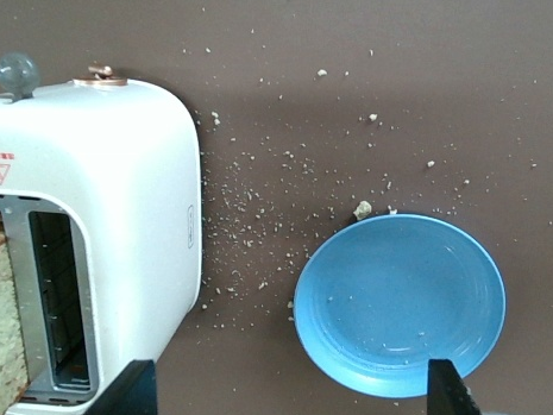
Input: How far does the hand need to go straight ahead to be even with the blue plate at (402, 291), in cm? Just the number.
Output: 27.6
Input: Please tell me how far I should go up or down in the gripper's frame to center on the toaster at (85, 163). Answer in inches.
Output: up by 2.8
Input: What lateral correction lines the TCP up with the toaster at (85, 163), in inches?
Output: left by 4.8
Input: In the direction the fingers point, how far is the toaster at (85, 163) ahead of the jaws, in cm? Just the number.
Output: 9.7
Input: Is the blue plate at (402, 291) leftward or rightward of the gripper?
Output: right
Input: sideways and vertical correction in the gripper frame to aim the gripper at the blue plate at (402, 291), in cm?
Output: right by 8.7, down by 5.5
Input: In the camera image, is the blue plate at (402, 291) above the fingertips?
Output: yes
